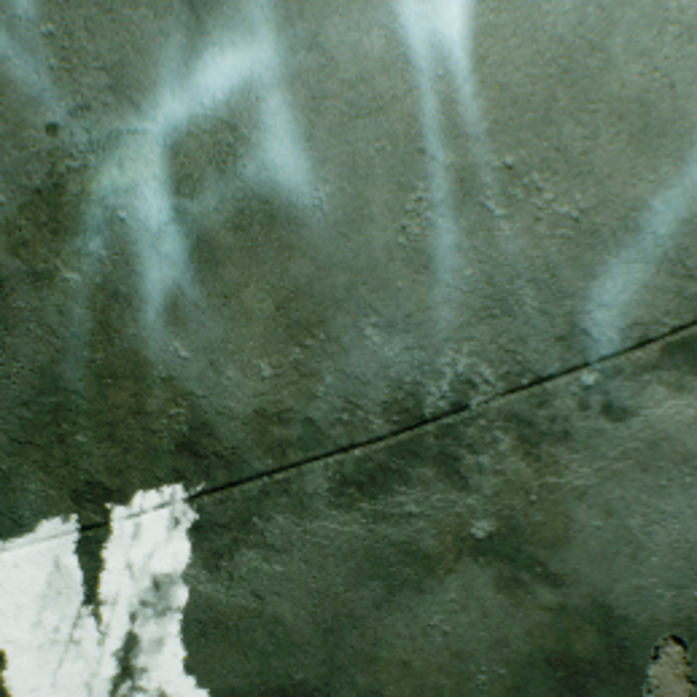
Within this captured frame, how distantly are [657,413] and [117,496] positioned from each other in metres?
1.45

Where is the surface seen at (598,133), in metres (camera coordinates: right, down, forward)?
(0.60, -0.51, 2.38)

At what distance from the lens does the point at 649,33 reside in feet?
7.64

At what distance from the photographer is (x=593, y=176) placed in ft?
7.87

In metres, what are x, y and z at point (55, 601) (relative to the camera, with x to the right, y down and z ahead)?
(-0.78, 0.67, 2.13)

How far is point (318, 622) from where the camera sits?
7.31ft

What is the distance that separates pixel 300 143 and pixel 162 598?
1230mm

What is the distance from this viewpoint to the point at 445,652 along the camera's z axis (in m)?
2.24

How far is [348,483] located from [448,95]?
100 centimetres

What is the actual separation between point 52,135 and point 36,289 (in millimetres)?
370

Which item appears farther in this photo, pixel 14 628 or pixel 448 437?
pixel 448 437

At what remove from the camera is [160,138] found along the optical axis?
2.23 m

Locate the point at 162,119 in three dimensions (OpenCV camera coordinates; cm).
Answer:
(-47, -54, 222)

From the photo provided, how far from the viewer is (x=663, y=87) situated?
7.72 ft

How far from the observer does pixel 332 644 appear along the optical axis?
2.21 metres

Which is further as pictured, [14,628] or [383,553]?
[383,553]

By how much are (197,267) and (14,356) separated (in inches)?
20.9

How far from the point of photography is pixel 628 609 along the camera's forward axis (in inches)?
88.7

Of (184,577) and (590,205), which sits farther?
(590,205)

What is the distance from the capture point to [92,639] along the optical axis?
6.96 feet

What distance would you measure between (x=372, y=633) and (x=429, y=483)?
0.44 metres
